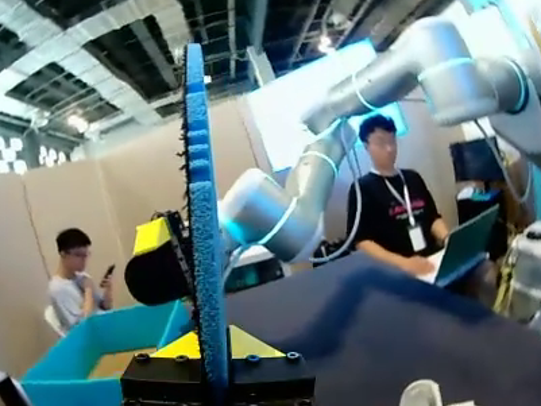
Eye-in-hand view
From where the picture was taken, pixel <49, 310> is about 1.27 meters away.
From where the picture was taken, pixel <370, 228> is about 1.37 meters away.
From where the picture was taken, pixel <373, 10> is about 4.53 meters away.
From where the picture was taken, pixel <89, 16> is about 2.89 meters away.
